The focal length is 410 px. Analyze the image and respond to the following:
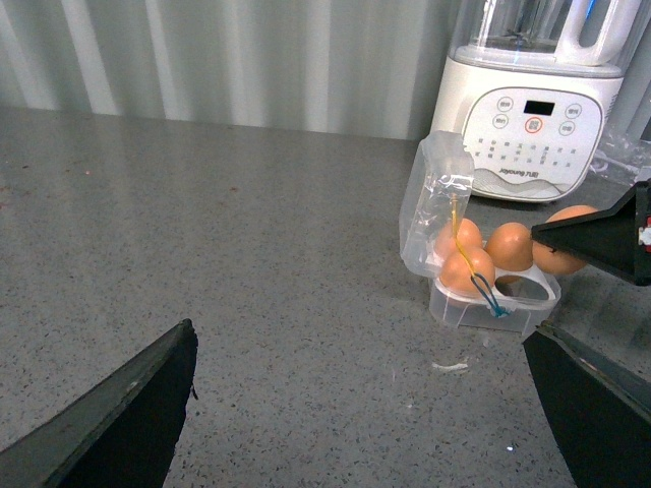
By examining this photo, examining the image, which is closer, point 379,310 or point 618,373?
point 618,373

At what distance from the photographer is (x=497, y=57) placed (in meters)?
0.48

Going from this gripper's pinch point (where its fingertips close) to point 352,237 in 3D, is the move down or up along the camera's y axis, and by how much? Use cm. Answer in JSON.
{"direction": "up", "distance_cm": 3.6}

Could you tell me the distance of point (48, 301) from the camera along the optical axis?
338 millimetres

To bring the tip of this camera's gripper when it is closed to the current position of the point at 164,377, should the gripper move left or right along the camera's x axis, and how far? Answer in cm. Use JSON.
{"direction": "left", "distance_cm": 4.1}

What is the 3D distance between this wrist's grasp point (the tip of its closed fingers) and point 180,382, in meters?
0.04

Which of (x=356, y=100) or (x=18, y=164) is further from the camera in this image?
(x=356, y=100)

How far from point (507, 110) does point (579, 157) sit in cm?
10.7

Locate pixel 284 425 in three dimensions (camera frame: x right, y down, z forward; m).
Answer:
(-0.025, 0.109, 0.252)

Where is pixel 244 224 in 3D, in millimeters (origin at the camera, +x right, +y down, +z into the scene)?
(-92, -30, 465)

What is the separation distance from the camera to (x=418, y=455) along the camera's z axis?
0.24 metres

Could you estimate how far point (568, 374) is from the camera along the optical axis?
86 millimetres

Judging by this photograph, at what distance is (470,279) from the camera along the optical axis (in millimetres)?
311

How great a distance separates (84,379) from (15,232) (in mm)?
250

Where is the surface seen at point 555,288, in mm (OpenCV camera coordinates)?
(190, 31, 332)

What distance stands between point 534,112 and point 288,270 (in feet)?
1.12

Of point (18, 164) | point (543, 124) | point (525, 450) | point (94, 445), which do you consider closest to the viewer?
point (94, 445)

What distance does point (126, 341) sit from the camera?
30.5 cm

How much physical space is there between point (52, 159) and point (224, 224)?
34.5cm

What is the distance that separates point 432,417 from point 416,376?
33mm

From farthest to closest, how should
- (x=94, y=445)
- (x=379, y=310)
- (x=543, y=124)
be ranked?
(x=543, y=124)
(x=379, y=310)
(x=94, y=445)

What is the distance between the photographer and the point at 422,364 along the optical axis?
299mm

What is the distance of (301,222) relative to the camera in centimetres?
47.4

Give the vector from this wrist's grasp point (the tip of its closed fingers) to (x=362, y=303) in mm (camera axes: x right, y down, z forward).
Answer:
(24, 25, 252)

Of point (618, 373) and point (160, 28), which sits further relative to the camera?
point (160, 28)

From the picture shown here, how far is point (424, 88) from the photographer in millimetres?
719

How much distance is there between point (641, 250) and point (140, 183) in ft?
1.78
